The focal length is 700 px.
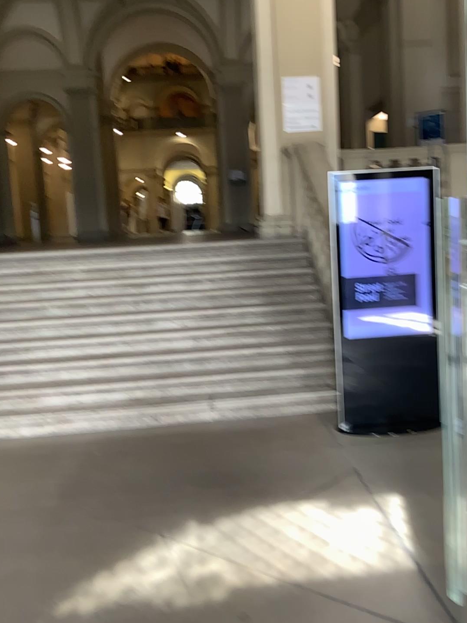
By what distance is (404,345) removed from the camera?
15.8ft

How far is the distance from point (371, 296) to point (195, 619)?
278 centimetres

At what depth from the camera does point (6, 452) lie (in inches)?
192

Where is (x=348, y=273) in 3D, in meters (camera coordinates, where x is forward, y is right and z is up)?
(4.90, 0.82, 0.27)

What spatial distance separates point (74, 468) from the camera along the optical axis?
4521mm

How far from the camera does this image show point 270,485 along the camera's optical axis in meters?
4.03

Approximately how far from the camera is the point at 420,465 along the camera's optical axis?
13.6 ft

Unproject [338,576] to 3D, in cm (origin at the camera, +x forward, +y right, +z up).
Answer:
(294, 44, -111)

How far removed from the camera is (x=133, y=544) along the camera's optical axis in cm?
340

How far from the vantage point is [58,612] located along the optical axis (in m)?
2.82

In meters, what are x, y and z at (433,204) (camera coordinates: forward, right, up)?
(4.81, 1.40, 0.75)

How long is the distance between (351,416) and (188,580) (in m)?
2.16

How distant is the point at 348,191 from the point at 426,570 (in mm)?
2719

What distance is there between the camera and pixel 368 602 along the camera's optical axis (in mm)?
2736

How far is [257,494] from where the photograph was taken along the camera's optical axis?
3904mm
